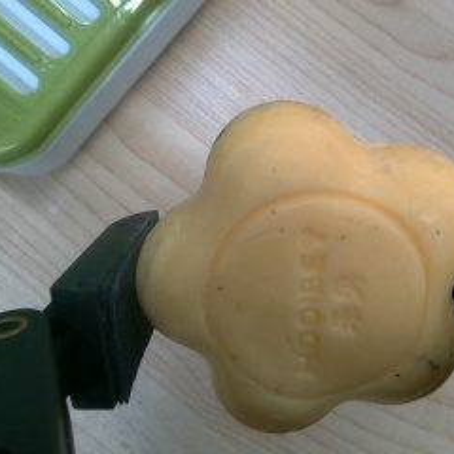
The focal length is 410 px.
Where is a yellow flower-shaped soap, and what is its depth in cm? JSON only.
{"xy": [301, 265], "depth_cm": 6.3}
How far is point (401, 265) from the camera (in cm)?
6.4
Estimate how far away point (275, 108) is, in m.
0.069
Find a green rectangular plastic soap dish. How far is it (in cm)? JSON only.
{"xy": [4, 72], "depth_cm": 14.8}
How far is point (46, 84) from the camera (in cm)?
14.8
